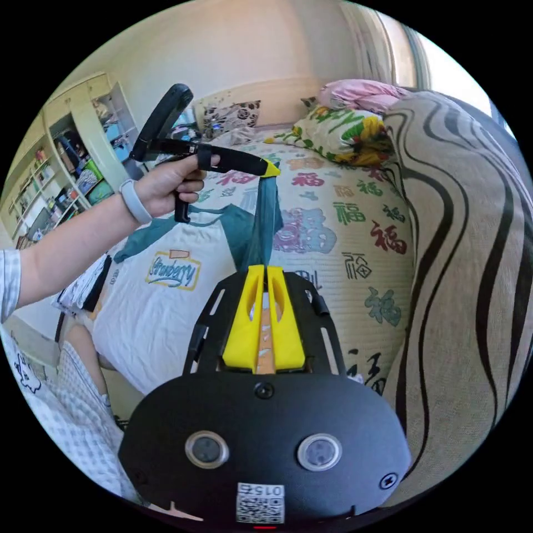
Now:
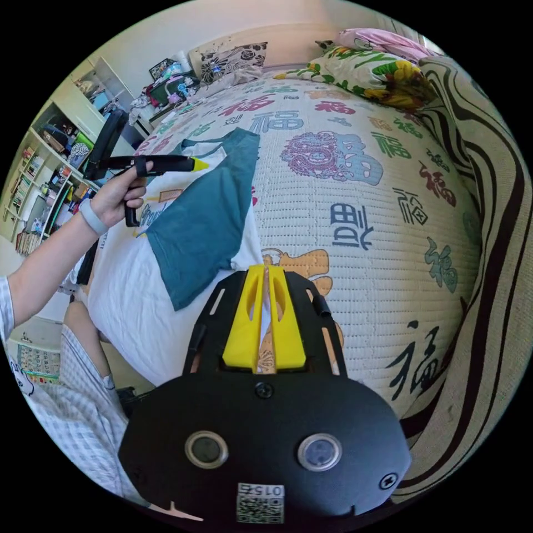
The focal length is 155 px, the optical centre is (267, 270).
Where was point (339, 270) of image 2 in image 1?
hidden
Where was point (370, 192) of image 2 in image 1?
[322, 259]
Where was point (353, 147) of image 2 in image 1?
[315, 222]
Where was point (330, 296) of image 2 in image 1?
hidden
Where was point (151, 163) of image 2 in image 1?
moved
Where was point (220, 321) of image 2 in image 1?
on the gripper
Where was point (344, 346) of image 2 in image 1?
hidden
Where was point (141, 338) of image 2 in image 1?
[150, 362]
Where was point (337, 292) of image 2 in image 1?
hidden
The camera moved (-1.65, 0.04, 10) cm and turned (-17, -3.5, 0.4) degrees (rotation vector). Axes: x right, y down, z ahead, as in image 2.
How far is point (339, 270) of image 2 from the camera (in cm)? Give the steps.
Match in image 1: hidden, so can't triangulate
Depth ≈ 15.7 cm
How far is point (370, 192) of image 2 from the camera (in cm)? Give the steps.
Match in image 1: (322, 259)
Lens distortion: too large to triangulate
Depth ≈ 17.4 cm
